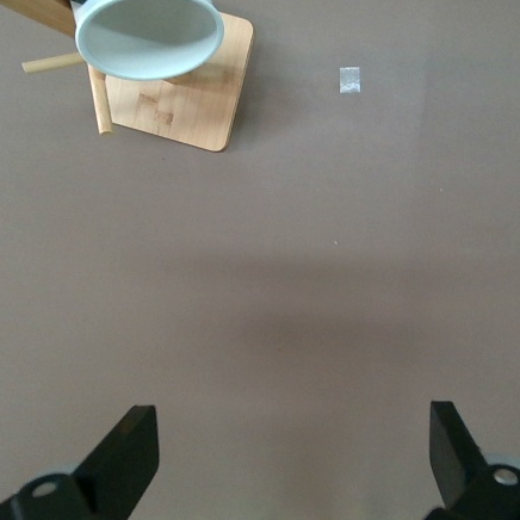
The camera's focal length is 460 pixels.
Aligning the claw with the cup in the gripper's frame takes 12cm left and 20cm up.
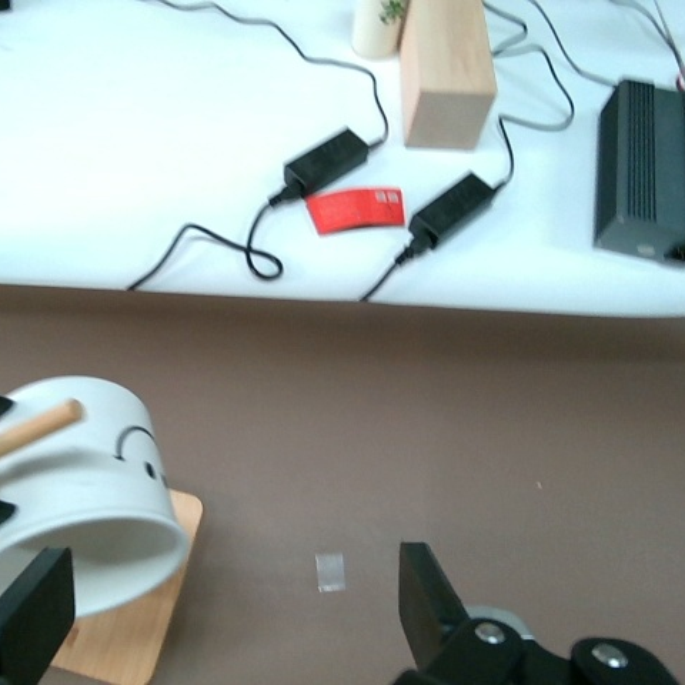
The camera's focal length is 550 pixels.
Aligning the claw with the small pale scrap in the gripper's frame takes 6cm right and 16cm down.
